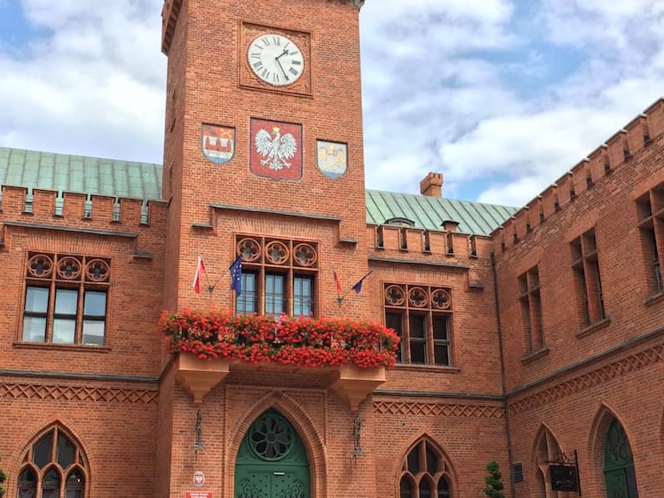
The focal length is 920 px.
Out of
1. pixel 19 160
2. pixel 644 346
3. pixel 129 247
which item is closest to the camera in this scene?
pixel 644 346

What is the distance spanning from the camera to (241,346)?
65.7ft

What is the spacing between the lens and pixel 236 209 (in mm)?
22051

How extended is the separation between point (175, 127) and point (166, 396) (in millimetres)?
7105

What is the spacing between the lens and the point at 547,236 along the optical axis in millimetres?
24468

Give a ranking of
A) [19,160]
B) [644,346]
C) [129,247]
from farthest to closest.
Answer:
[19,160]
[129,247]
[644,346]

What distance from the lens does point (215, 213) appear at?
21863 mm

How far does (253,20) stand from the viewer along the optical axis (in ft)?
78.8

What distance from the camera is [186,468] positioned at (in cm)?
1996

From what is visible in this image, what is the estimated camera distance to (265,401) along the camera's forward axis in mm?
21339

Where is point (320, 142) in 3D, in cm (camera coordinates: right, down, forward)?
(-31, -270, 2353)

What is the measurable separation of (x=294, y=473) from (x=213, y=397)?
2.68 metres

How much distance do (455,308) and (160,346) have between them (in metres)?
8.47

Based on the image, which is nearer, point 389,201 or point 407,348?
point 407,348

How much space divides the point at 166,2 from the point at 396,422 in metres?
13.2

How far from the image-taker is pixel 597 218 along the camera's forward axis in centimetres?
2231

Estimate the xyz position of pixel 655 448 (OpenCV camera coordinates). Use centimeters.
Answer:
(677, 419, 1939)

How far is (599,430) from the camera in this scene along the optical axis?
70.5 ft

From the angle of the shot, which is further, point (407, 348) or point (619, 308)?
point (407, 348)

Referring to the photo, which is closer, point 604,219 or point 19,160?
point 604,219

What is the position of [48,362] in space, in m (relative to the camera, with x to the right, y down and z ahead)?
(-6.82, 2.73, 21.97)

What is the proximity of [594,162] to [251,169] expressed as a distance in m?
8.37

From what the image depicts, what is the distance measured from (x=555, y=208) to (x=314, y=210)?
6.43m
